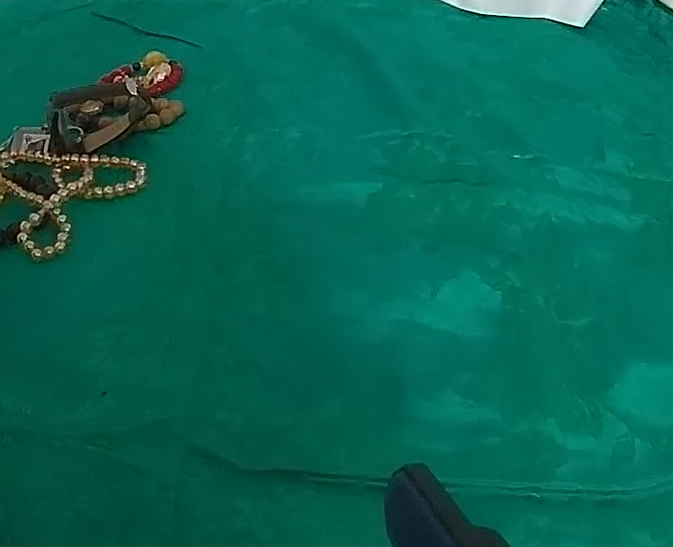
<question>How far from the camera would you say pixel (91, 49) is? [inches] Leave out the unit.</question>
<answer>18.5</answer>
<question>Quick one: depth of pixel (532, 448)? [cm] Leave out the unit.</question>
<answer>23.8</answer>
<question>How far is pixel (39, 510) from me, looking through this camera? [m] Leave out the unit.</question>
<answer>0.193</answer>
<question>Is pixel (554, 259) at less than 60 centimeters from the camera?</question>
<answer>yes</answer>
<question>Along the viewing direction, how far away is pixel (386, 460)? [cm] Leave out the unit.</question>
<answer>22.9</answer>
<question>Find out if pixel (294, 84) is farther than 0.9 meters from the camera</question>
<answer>no</answer>
